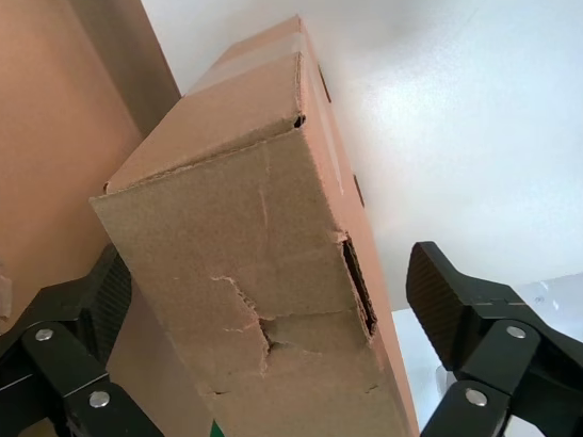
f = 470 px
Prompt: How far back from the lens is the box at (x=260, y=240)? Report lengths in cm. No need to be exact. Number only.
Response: 11

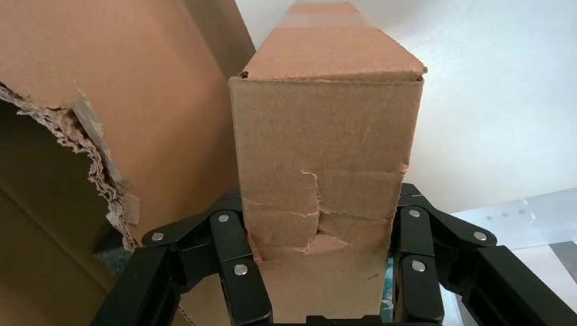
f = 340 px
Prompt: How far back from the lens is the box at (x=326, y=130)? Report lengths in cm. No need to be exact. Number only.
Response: 10

